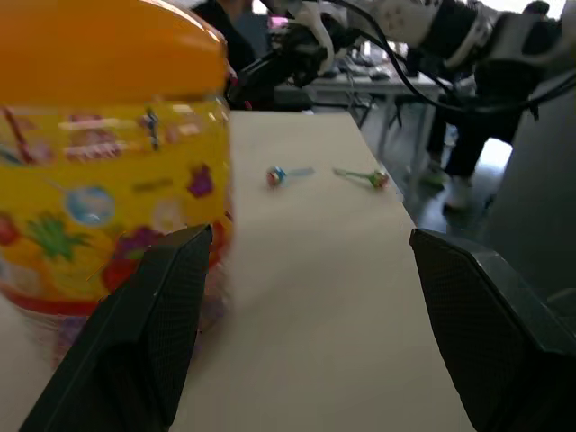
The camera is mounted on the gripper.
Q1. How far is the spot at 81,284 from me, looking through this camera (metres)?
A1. 0.172

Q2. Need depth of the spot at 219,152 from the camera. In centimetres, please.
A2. 18.1

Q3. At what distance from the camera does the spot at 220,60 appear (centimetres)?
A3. 17.5

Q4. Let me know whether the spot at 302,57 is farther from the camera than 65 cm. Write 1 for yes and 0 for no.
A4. 0

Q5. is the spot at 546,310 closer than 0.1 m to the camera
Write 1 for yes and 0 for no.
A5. 1

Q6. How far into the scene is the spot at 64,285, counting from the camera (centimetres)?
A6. 17.2

